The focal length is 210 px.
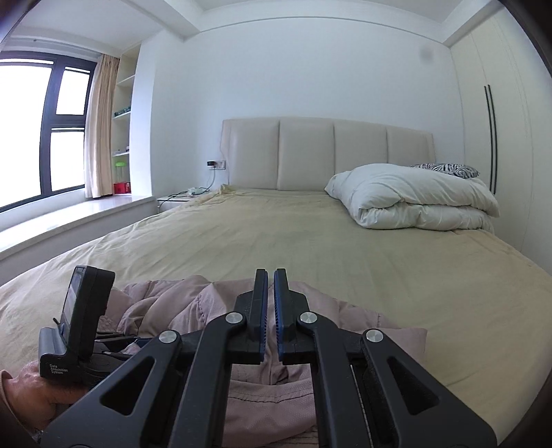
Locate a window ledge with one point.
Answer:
(69, 217)

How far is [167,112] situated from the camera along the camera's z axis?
68.94 inches

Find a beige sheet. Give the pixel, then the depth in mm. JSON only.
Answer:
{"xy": [311, 238], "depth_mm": 713}

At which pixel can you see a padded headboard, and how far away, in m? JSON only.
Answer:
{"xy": [328, 152], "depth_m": 1.483}

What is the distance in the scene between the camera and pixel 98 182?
1723 mm

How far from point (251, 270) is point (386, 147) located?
1432 millimetres

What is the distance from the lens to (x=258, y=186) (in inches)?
65.97

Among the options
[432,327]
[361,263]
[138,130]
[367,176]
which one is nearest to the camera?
[432,327]

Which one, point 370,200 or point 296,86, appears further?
point 296,86

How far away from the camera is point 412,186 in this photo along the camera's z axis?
69.1 centimetres

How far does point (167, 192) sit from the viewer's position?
1938 mm

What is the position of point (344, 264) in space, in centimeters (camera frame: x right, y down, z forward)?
(19.5, 10.6, 52.9)

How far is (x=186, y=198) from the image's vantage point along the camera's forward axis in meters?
1.69

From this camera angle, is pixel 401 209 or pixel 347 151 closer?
pixel 401 209

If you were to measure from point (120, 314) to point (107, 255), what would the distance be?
35.2 cm

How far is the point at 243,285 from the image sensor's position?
1.146 ft

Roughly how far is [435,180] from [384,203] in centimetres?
28.2

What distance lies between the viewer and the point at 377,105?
1416 mm

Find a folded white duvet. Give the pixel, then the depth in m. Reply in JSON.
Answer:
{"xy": [414, 200], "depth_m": 0.681}

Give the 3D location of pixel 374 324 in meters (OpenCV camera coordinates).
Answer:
(0.157, 0.150, 0.270)

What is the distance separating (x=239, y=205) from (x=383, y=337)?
1122 mm
